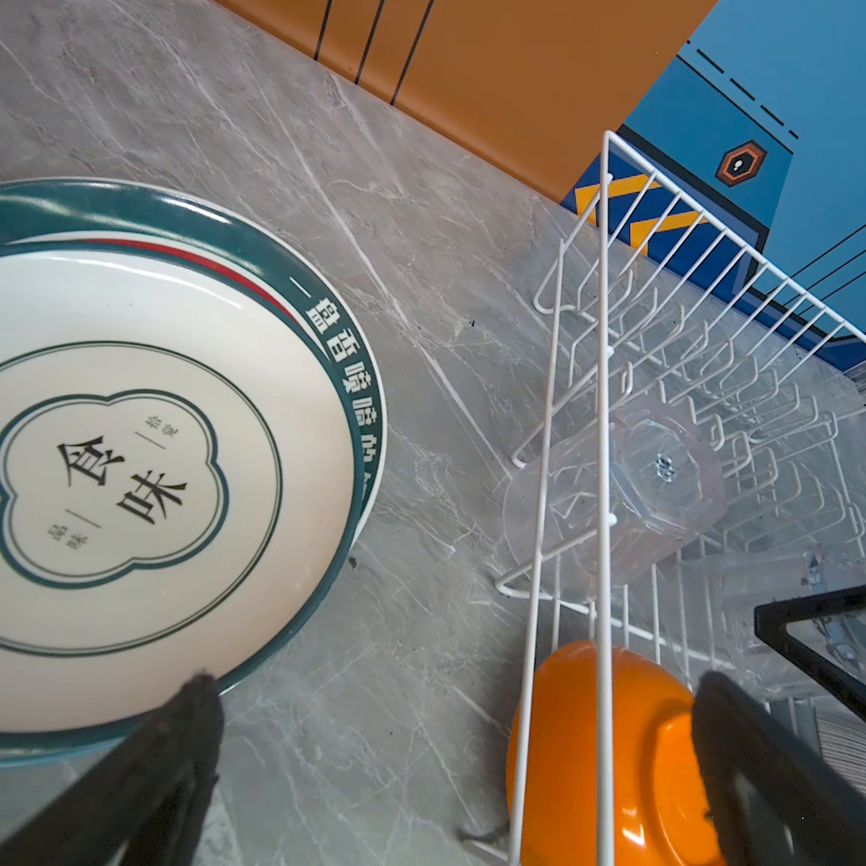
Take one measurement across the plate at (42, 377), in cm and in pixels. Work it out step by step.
True span ≈ 17.7 cm
Edge pixels: (75, 245), (75, 747)
Span in the image = 747 − 245 = 502 px
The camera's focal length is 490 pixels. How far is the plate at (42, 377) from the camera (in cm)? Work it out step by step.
Depth = focal length × true span ÷ span in the image = 490 × 17.7 ÷ 502 = 17.3 cm
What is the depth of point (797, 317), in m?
0.68
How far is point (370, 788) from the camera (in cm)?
21.3
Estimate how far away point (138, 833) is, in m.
0.07
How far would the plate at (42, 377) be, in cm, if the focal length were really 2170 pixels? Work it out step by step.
Depth = focal length × true span ÷ span in the image = 2170 × 17.7 ÷ 502 = 76.5 cm
